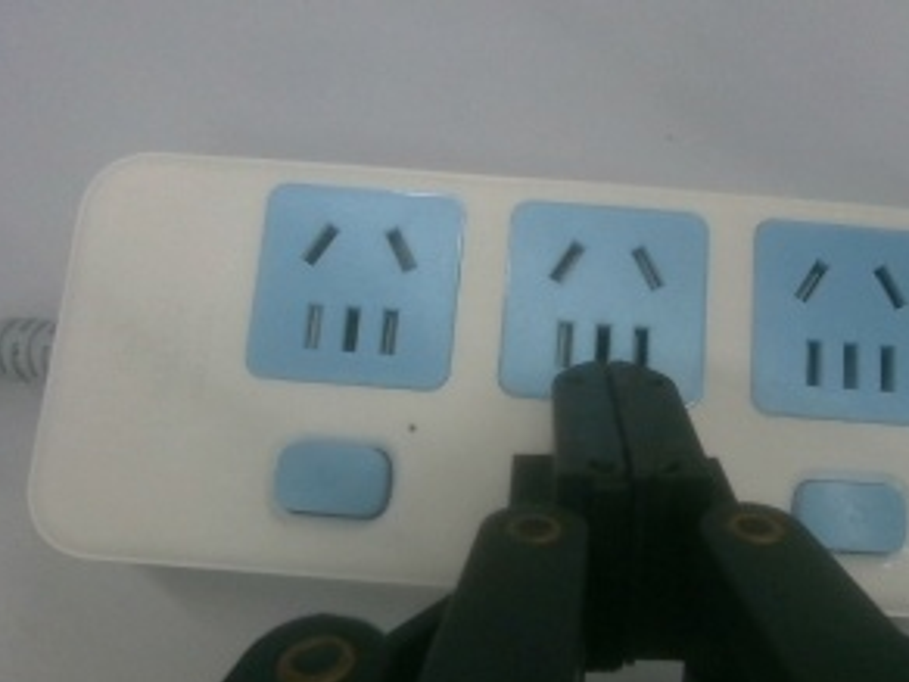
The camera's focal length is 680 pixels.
<question>If a tool sweeps the blue button at [334, 478] leftward in the camera image, does the blue button at [334, 478] get closer to the strip at [166, 468]?
A. yes
B. no</question>
<answer>A. yes</answer>
<question>In the camera image, which way does the gripper travel when it goes straight from the blue button at [334, 478] over to the strip at [166, 468]: left or right?
A. right
B. left</question>
<answer>B. left</answer>
